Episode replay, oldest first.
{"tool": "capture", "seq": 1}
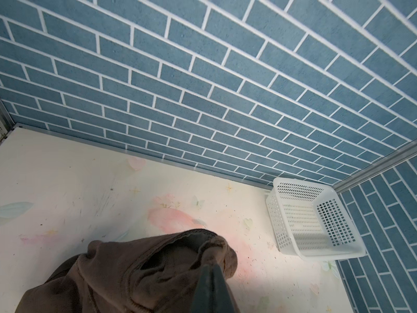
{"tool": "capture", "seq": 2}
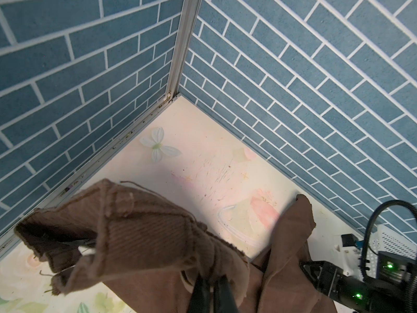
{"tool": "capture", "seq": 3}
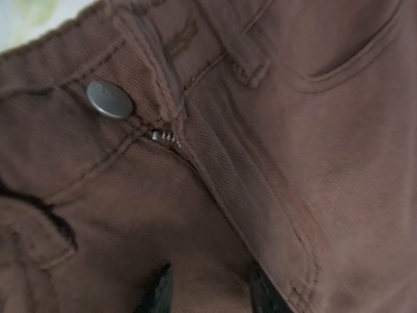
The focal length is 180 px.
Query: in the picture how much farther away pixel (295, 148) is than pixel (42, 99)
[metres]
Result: 0.028 m
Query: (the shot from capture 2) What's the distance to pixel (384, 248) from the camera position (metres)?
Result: 0.590 m
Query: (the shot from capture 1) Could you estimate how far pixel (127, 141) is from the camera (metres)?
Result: 0.566 m
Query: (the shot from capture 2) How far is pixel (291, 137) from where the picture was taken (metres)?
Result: 0.579 m
